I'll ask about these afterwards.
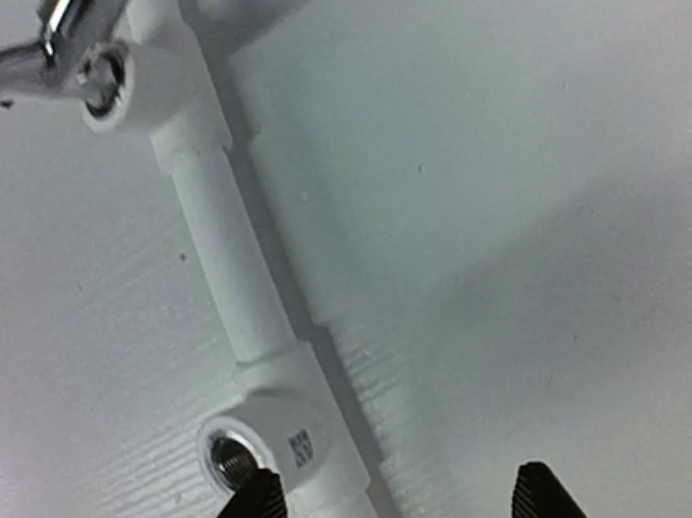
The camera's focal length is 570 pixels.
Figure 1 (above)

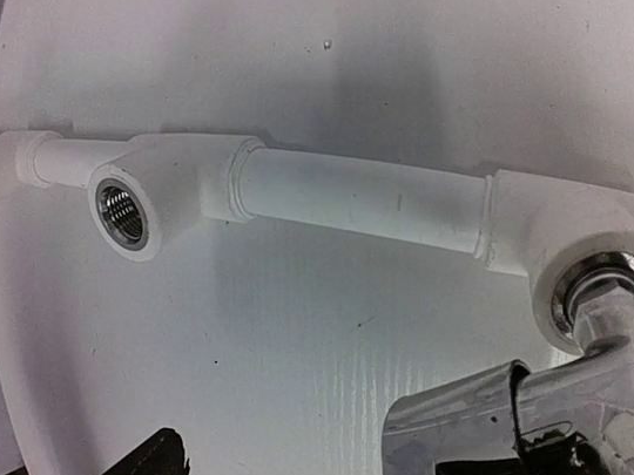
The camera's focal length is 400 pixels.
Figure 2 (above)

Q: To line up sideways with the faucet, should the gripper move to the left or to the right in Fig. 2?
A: Right
